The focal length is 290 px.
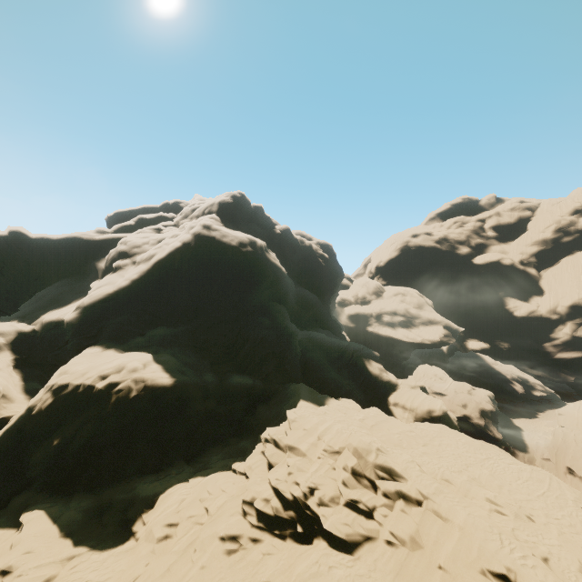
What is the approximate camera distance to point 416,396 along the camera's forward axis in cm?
3541

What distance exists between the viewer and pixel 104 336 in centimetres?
2636

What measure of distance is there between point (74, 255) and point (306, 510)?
139ft

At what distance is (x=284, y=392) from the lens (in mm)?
28453

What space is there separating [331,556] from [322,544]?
0.98m

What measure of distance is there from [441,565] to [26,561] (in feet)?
57.5

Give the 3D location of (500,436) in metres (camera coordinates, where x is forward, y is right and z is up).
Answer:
(45.38, 32.68, -22.62)

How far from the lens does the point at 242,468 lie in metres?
18.1

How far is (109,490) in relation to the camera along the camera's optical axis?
1708 cm

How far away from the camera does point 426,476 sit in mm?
15023

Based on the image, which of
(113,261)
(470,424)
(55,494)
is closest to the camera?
(55,494)

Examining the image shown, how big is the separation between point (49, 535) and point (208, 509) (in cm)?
755

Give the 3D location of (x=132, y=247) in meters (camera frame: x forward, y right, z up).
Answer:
(37.25, -20.31, 5.53)

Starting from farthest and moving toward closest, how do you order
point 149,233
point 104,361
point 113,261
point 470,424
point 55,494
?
point 470,424
point 149,233
point 113,261
point 104,361
point 55,494

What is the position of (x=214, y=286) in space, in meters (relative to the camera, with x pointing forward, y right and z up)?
(33.22, -8.77, 0.47)

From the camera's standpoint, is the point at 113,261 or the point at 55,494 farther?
the point at 113,261

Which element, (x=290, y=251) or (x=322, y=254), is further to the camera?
(x=322, y=254)

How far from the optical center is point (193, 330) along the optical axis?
3103 centimetres

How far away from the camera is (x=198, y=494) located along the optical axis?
1647 centimetres

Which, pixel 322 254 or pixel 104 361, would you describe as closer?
pixel 104 361

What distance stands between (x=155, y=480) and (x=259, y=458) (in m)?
6.78

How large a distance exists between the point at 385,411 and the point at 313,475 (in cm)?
2359

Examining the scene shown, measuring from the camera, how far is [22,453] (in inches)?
707
